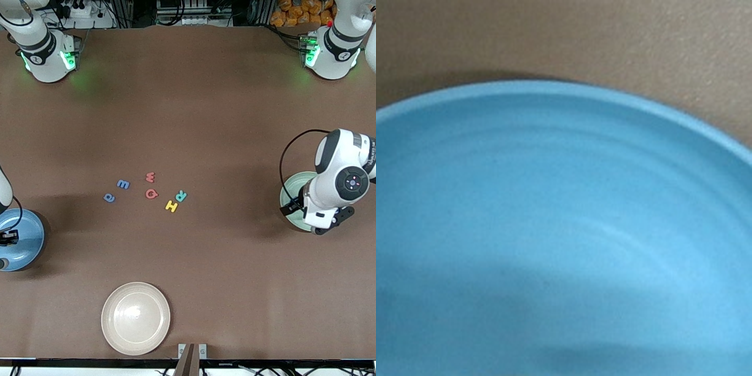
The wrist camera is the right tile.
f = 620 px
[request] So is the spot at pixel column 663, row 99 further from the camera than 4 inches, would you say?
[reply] Yes
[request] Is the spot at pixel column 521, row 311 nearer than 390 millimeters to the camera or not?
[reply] Yes
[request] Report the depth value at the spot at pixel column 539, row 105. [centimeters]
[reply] 15.9 centimeters
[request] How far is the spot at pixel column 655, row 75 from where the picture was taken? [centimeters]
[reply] 17.8 centimeters
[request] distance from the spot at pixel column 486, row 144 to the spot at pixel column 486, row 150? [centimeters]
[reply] 0.2 centimeters
